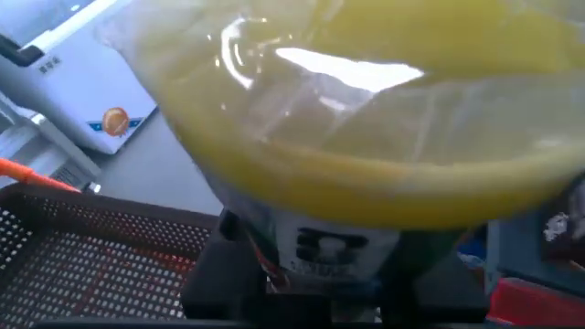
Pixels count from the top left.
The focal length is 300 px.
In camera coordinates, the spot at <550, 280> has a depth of 22.9 cm.
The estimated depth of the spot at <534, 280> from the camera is 23.3 cm.
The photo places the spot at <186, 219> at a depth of 37.5 cm.
